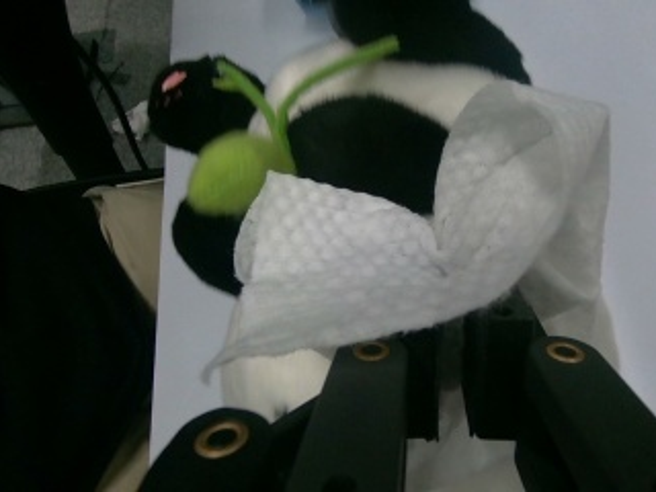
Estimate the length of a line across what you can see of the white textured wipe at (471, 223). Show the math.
True span ≈ 7.9 cm
Edges: (242, 228), (602, 221)
Apparent span = √((602 - 242)² + (228 - 221)²) = 360 px
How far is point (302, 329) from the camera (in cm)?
8.0
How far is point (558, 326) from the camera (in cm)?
11.0
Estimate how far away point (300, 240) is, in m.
0.091
